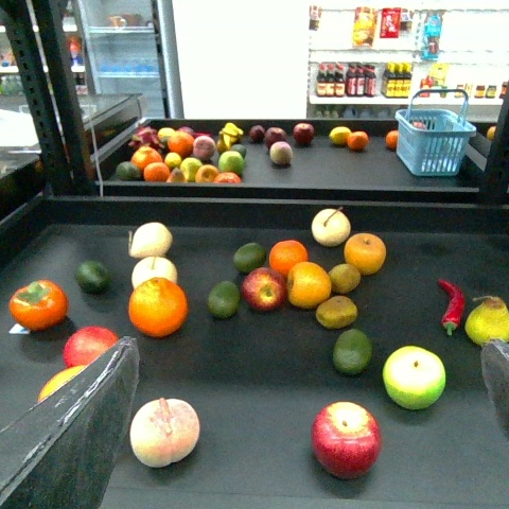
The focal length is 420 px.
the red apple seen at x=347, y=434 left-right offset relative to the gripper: Right 7.7cm.
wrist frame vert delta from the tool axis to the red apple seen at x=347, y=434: Down 34.8cm.
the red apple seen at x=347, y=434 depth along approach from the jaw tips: 24.4cm.
